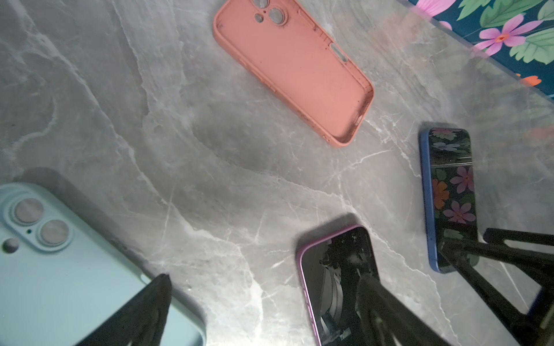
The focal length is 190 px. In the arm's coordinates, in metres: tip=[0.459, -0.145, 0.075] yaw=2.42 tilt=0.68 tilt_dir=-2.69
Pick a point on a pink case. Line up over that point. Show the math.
Pink case: at (293, 68)
Where the gripper would land: (241, 257)
Gap right in the picture: about 0.041 m
Gap up in the picture: about 0.150 m
Picture right, in the arm's axes = (cos(yaw), sin(yaw)) = (cos(2.42), sin(2.42)) = (-0.751, 0.661)
Picture up, in the arm's axes = (-sin(yaw), cos(yaw)) = (-0.661, -0.751)
Move = gap right * picture right + gap up * picture up = 0.041 * (-0.751, 0.661) + 0.150 * (-0.661, -0.751) = (-0.130, -0.086) m
Goal = tip + move = (0.459, -0.145) + (-0.130, -0.086) = (0.329, -0.231) m
Distance to move = sqrt((-0.130)^2 + (-0.086)^2) = 0.156 m
Lined up before moving (within 0.02 m)? 0.156 >= 0.02, so no
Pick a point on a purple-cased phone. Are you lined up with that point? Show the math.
Purple-cased phone: at (323, 270)
Where the gripper would land: (241, 257)
Gap right in the picture: about 0.066 m
Gap up in the picture: about -0.013 m
Picture right, in the arm's axes = (cos(yaw), sin(yaw)) = (cos(2.42), sin(2.42)) = (-0.751, 0.661)
Picture up, in the arm's axes = (-sin(yaw), cos(yaw)) = (-0.661, -0.751)
Move = gap right * picture right + gap up * picture up = 0.066 * (-0.751, 0.661) + (-0.013) * (-0.661, -0.751) = (-0.041, 0.053) m
Goal = tip + move = (0.459, -0.145) + (-0.041, 0.053) = (0.418, -0.092) m
Distance to move = sqrt((-0.041)^2 + 0.053^2) = 0.067 m
Lined up (within 0.02 m)? 0.067 >= 0.02, so no
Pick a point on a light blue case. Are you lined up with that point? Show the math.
Light blue case: at (59, 270)
Where the gripper would land: (241, 257)
Gap right in the picture: about -0.111 m
Gap up in the picture: about 0.001 m
Picture right, in the arm's axes = (cos(yaw), sin(yaw)) = (cos(2.42), sin(2.42)) = (-0.751, 0.661)
Picture up, in the arm's axes = (-sin(yaw), cos(yaw)) = (-0.661, -0.751)
Move = gap right * picture right + gap up * picture up = -0.111 * (-0.751, 0.661) + 0.001 * (-0.661, -0.751) = (0.083, -0.074) m
Goal = tip + move = (0.459, -0.145) + (0.083, -0.074) = (0.542, -0.219) m
Distance to move = sqrt(0.083^2 + (-0.074)^2) = 0.111 m
Lined up (within 0.02 m)? 0.111 >= 0.02, so no
